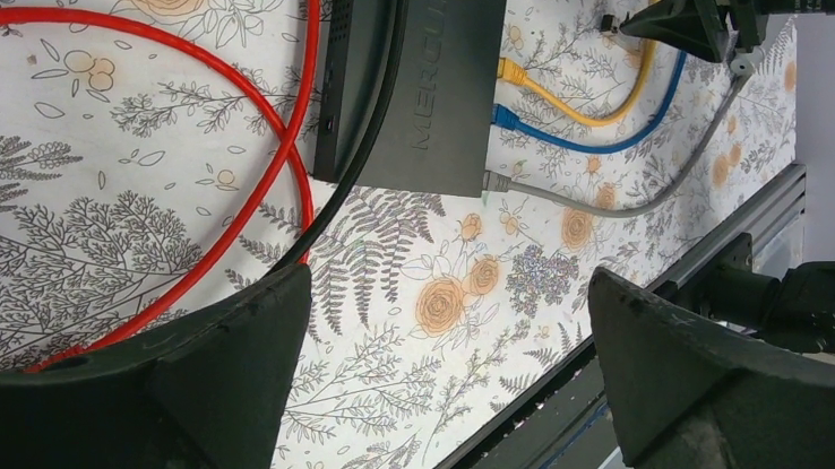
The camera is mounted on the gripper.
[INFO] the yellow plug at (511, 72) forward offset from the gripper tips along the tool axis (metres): 0.192
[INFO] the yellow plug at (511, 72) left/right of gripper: right
